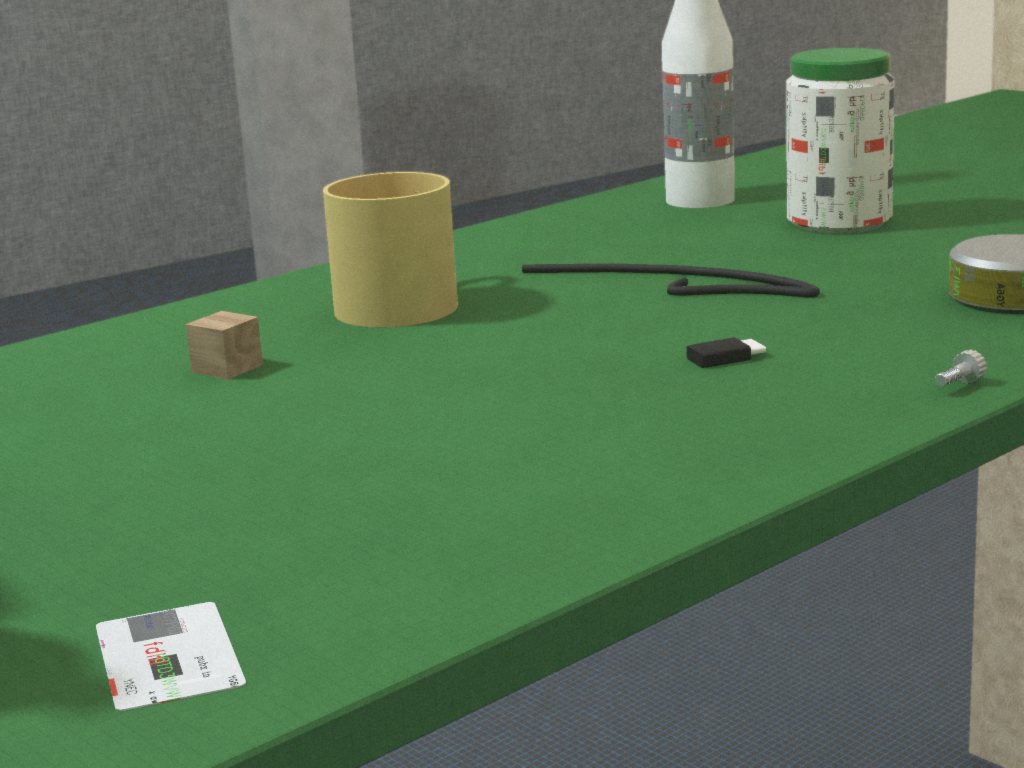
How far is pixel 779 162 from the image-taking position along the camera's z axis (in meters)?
1.65

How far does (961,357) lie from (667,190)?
0.53 metres

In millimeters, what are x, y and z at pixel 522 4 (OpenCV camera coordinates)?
(33, -1182, 5394)

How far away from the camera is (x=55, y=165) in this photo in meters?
4.67

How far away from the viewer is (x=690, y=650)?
8.373 feet

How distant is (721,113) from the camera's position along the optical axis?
1.47m

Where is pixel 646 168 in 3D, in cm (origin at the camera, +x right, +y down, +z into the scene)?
(45.0, -72.1, 579.3)

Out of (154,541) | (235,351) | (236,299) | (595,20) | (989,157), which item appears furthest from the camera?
(595,20)

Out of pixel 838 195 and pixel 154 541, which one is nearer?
pixel 154 541

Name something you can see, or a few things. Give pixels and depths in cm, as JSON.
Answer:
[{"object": "mug", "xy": [391, 248], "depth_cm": 118.6}, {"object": "card", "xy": [168, 656], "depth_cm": 75.0}]

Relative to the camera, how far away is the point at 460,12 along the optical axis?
5274 mm

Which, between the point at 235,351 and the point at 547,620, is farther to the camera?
the point at 235,351

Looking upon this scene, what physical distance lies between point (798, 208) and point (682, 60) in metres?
0.17

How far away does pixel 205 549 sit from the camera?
33.79 inches

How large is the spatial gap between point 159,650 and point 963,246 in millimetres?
668

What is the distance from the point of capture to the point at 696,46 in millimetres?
1447

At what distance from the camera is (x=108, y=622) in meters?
0.79

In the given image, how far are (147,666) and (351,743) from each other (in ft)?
0.33
